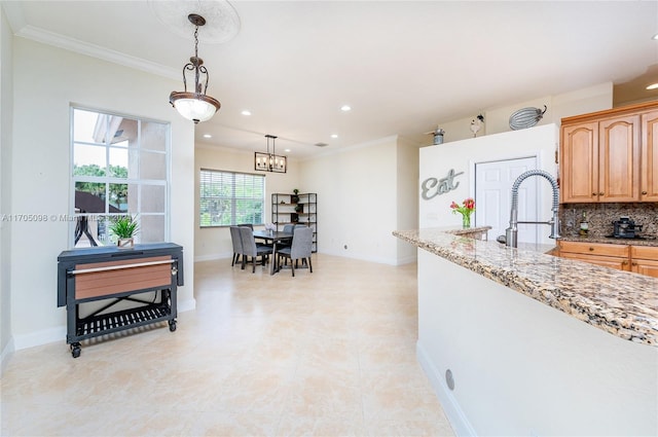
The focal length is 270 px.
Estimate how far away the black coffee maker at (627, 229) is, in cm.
308.4
